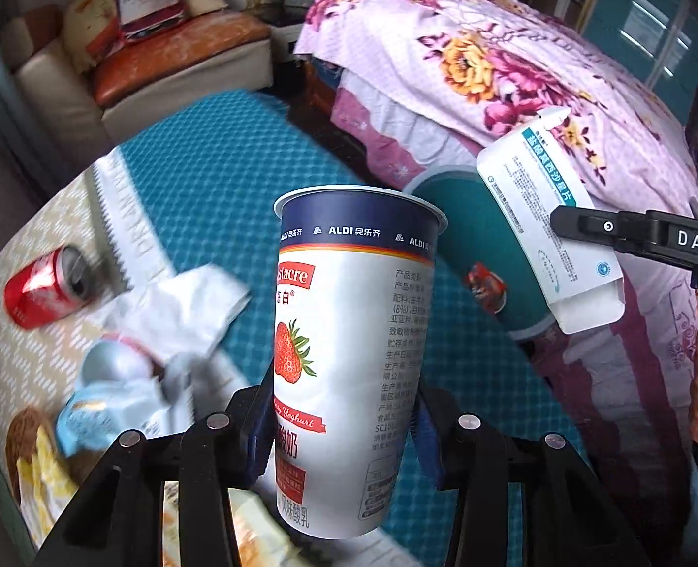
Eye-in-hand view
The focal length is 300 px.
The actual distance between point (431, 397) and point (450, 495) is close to 0.137 meters.
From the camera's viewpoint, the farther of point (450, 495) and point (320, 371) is point (450, 495).
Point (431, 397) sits 0.089 meters from the camera.
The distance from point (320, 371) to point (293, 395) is 0.012 meters.
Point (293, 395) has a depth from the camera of 0.079 meters.
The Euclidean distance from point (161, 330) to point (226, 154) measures 0.194 meters.
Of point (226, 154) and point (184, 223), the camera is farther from point (226, 154).
